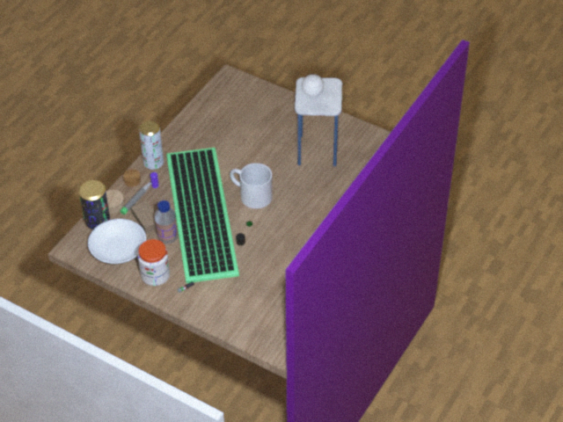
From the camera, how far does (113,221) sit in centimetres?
321.5

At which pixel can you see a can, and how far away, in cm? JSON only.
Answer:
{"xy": [94, 203], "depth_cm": 315.6}

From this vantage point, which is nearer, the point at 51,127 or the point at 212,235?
the point at 212,235

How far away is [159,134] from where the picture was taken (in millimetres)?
3296

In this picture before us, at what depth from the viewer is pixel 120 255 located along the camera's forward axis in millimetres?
3175

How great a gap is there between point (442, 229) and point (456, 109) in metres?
0.475

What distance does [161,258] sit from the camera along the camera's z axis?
3.050 metres

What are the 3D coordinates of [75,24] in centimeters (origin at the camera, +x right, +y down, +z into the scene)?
(-76.8, -69.6, 478.2)

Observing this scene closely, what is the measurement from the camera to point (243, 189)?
3.248 meters

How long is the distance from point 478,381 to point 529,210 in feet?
2.283

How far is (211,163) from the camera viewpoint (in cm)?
336.0

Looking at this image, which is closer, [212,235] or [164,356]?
[212,235]

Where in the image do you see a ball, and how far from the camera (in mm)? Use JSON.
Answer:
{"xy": [312, 85], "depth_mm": 3214}

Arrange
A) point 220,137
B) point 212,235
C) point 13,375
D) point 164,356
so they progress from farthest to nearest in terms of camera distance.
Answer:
point 164,356
point 220,137
point 212,235
point 13,375

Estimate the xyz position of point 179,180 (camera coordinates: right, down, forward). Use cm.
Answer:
(-26.3, -7.9, 332.2)

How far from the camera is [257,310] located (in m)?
3.063

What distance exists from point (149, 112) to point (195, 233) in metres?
1.349

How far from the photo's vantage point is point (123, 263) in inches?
124.53

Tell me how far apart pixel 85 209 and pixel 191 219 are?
264 millimetres
